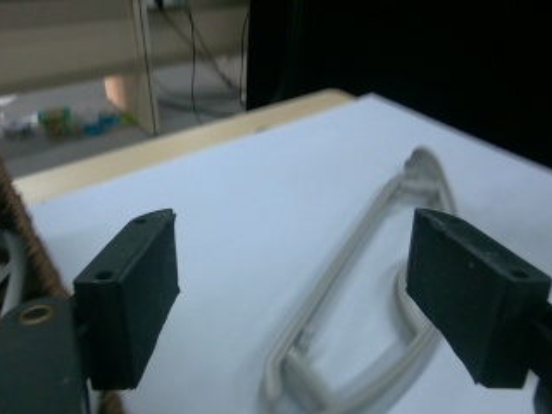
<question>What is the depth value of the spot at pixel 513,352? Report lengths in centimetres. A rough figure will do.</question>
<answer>7cm</answer>
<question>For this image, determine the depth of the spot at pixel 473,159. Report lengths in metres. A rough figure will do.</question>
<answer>0.59m</answer>
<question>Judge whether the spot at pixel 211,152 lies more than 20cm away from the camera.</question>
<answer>yes</answer>
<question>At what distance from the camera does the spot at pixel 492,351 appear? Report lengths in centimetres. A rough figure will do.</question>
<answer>7cm</answer>
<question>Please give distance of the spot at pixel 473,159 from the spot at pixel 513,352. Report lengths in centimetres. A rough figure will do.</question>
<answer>59cm</answer>
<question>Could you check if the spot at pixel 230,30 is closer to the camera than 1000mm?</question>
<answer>no</answer>
